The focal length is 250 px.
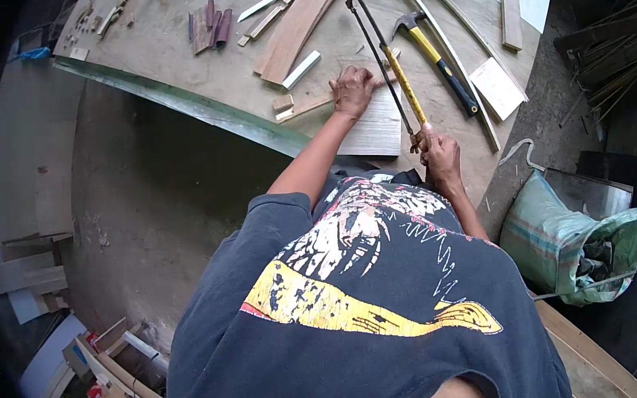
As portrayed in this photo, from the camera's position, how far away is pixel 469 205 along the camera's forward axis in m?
0.331

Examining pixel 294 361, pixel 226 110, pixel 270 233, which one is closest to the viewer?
pixel 294 361

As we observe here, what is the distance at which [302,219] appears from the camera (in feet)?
0.913

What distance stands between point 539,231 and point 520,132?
64.5 centimetres

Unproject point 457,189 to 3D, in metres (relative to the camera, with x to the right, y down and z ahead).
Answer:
(0.204, -0.015, 0.335)

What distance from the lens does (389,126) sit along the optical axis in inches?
18.96

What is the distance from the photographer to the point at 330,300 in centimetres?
15.6

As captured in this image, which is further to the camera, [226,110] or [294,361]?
[226,110]

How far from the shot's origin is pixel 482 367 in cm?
11.8

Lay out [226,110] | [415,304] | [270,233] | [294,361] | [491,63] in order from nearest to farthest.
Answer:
[294,361]
[415,304]
[270,233]
[491,63]
[226,110]

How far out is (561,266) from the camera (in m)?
0.620

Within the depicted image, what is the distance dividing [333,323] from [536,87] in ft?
5.903

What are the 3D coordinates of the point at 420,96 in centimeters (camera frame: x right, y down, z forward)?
(21.0, -22.4, 47.7)

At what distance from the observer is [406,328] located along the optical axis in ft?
0.492

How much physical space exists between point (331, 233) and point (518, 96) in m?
0.568

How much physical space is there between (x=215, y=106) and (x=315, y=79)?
26.3 centimetres

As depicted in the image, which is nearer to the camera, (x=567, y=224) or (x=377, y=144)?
(x=377, y=144)

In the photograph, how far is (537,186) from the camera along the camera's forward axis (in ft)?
3.270

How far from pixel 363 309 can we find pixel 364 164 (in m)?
0.410

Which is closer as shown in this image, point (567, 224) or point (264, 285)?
point (264, 285)

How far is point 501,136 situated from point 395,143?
0.263m

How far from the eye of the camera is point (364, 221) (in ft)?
0.649

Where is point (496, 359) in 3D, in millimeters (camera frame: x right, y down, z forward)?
(124, 118, 121)
